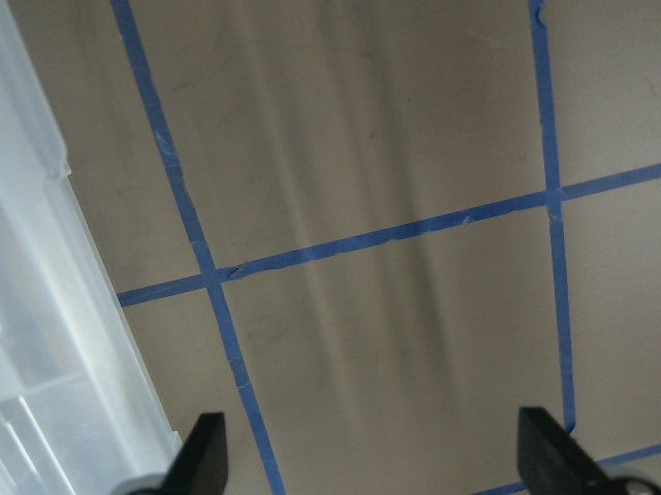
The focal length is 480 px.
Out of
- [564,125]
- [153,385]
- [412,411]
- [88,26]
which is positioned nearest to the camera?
[88,26]

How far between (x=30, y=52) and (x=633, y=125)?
1.220 feet

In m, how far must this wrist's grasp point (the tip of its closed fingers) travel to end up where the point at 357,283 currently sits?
0.172

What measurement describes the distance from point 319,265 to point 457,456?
0.197m

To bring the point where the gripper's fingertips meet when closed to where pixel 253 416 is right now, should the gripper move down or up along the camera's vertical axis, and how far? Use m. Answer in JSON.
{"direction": "down", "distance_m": 0.065}

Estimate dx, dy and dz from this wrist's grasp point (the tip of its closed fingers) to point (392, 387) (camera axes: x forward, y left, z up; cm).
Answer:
(19.6, -3.3, -4.6)

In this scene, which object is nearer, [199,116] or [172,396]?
[199,116]

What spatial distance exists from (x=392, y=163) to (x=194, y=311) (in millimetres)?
164

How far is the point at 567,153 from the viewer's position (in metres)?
0.317

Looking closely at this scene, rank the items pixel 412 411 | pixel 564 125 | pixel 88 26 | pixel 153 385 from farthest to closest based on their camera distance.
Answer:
pixel 412 411 → pixel 153 385 → pixel 564 125 → pixel 88 26

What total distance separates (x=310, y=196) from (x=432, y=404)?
0.609 ft

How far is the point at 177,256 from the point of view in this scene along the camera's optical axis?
12.21 inches

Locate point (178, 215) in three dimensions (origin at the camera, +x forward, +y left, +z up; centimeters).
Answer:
(30.2, 9.7, 2.1)

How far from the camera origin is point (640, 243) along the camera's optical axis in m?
0.342

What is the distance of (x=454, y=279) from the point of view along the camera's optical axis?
1.101ft

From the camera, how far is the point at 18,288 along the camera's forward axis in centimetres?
28.6

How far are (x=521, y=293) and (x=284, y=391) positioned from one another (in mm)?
184

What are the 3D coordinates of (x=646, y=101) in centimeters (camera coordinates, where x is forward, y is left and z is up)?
(31.2, -20.5, 9.6)

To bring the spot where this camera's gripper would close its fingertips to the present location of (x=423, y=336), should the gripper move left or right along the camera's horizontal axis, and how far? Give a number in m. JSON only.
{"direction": "right", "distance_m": 0.054}

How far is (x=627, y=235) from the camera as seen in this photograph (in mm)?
339

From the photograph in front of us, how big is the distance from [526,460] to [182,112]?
0.820ft

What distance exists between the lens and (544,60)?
298 millimetres

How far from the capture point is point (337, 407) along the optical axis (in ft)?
1.168

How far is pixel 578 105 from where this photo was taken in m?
0.308

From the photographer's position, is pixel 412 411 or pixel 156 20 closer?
pixel 156 20

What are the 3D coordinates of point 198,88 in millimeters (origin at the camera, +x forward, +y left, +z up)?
(282, 79, 94)
